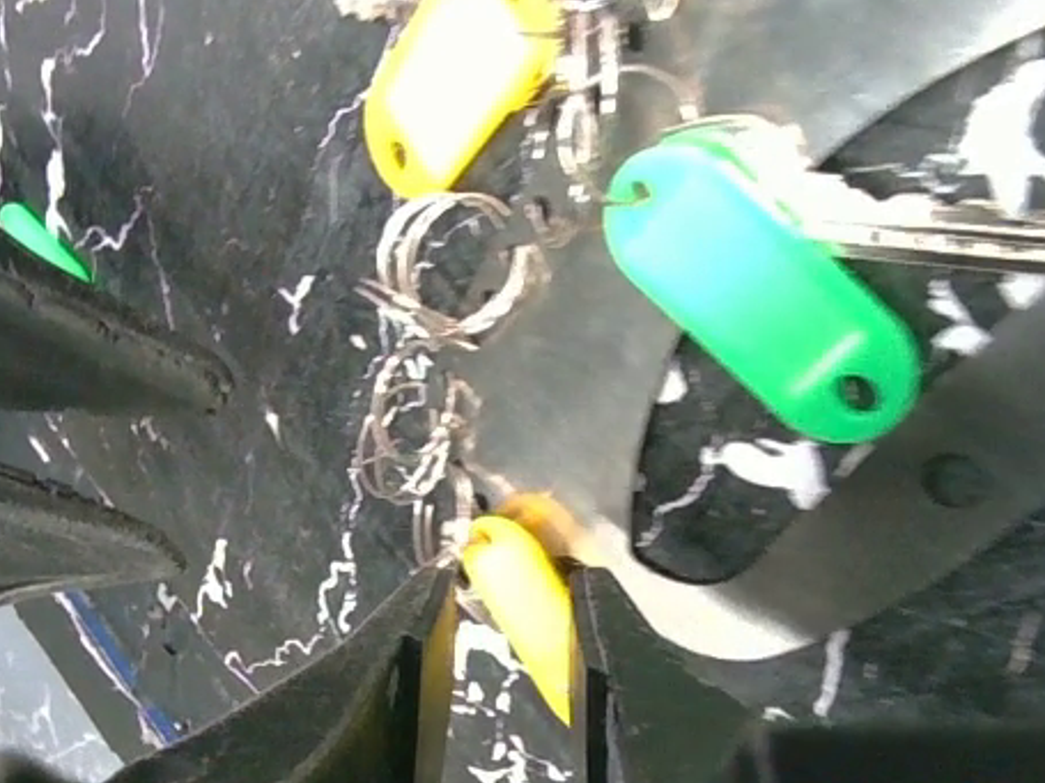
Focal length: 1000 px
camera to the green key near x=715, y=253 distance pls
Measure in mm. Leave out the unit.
131

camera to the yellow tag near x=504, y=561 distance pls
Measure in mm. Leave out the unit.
183

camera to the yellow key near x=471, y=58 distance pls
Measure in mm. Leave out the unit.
152

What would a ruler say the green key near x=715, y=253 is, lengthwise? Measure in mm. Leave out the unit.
50

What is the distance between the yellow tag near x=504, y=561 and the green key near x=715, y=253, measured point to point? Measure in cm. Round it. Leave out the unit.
8

